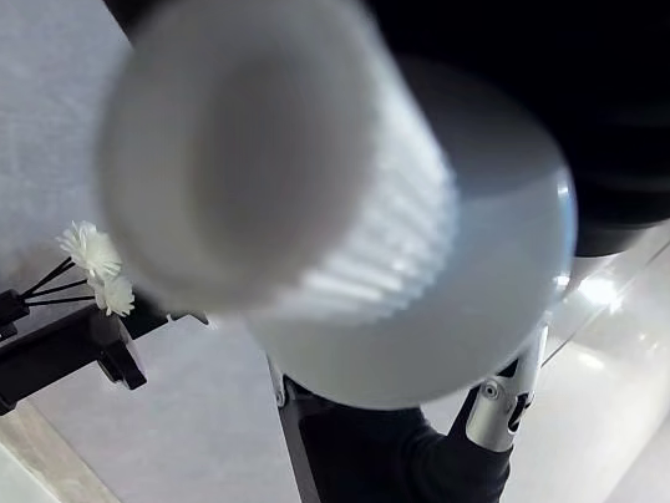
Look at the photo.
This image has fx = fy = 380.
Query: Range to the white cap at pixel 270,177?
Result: 2.1 in
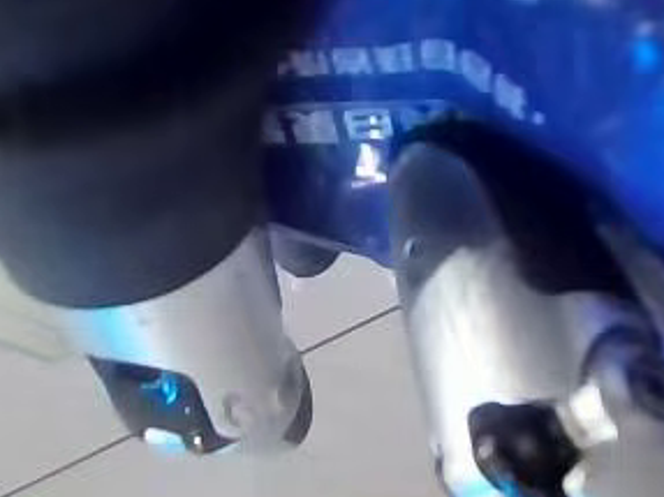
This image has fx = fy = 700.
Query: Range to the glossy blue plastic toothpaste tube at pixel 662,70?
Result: 2.5 in
